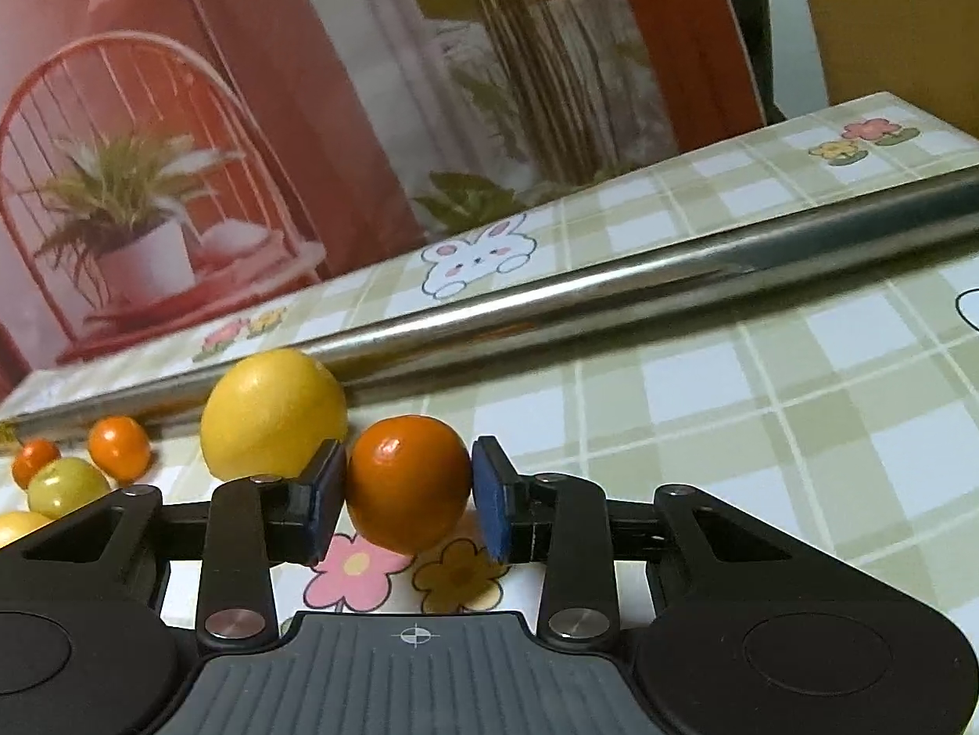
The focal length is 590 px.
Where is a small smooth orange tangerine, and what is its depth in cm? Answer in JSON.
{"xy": [409, 493], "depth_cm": 12.5}
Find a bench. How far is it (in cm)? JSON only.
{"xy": [827, 434], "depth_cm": 14.0}
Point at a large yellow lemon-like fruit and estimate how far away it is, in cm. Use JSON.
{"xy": [274, 412], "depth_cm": 20.8}
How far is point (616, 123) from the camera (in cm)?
53.3
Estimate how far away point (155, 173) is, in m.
0.618
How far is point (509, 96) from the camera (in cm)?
54.2
